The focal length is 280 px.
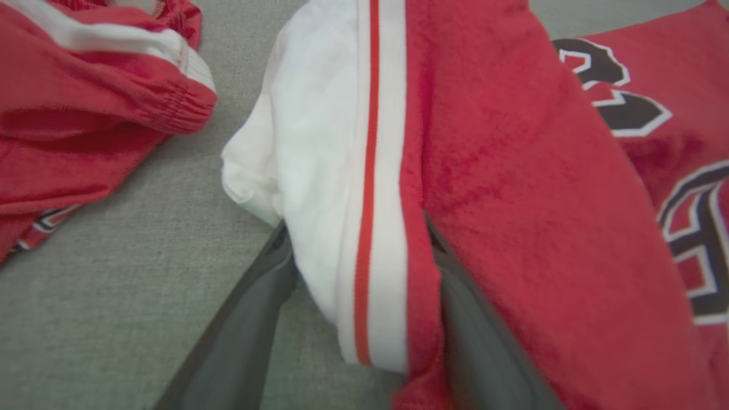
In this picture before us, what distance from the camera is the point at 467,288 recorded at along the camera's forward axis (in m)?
0.071

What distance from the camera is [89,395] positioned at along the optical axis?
3.21 inches

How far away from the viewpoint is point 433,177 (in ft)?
0.317

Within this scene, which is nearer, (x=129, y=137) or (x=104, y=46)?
(x=104, y=46)

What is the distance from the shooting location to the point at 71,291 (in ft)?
0.314

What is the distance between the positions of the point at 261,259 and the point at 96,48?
0.294ft

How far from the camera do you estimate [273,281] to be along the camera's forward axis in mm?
75

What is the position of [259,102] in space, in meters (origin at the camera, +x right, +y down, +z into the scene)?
(-0.043, -0.041, 0.118)

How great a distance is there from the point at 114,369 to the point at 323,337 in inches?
2.65

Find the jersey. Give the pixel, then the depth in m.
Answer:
[85, 114], 0.092 m

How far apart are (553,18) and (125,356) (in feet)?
1.098

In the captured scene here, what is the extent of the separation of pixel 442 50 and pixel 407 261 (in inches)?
3.11

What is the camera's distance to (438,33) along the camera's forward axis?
10.3 centimetres

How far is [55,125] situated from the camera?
91 millimetres

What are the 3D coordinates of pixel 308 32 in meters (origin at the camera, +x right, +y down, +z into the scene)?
(-0.021, -0.066, 0.109)

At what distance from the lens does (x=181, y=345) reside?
3.52 inches
